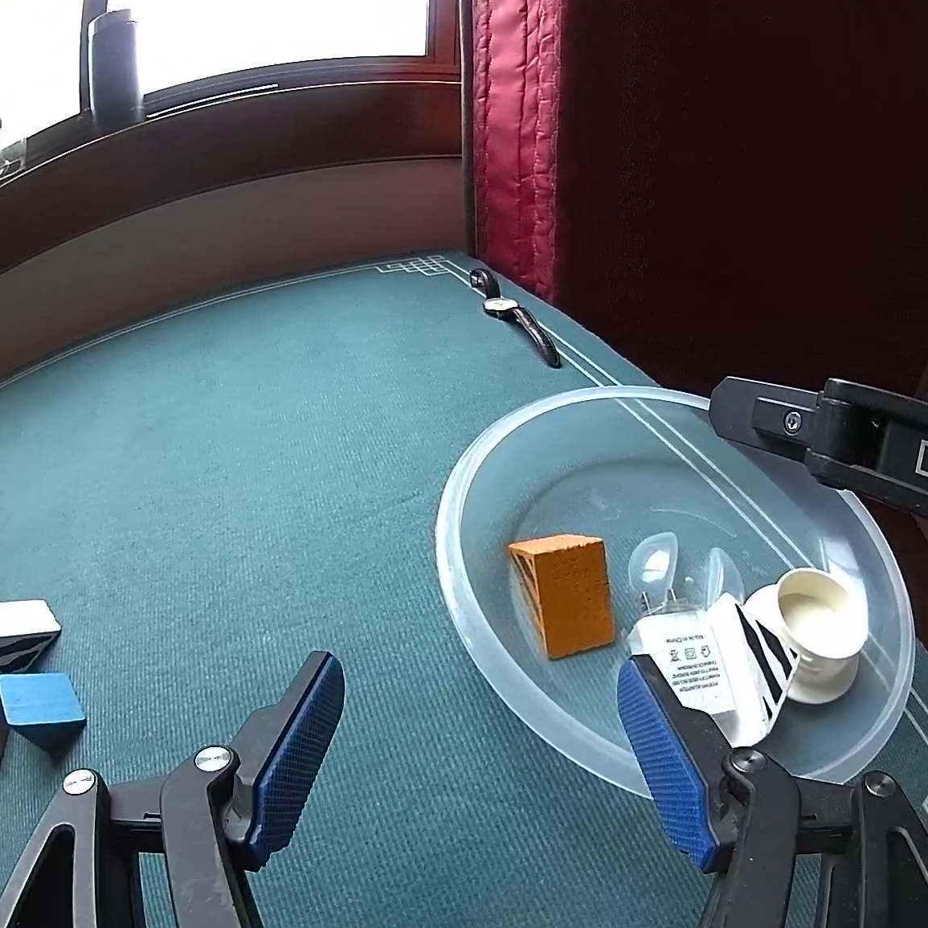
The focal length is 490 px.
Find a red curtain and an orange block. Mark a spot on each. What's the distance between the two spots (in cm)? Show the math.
Red curtain: pixel (517, 129), depth ~ 36.3 cm
Orange block: pixel (565, 593), depth ~ 18.8 cm
Offset across the image ~ 41.2 cm
Depth offset = 36.3 - 18.8 = 17.5 cm
Straight-line distance = sqrt(offset across the image**2 + depth offset**2) = sqrt(41.2**2 + 17.5**2) = 44.8 cm
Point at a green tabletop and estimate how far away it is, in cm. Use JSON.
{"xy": [220, 482], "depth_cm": 25.0}
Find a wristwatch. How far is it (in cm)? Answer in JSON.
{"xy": [517, 319], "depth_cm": 37.7}
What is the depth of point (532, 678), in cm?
18.1
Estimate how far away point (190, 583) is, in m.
0.203
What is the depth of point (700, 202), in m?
0.395
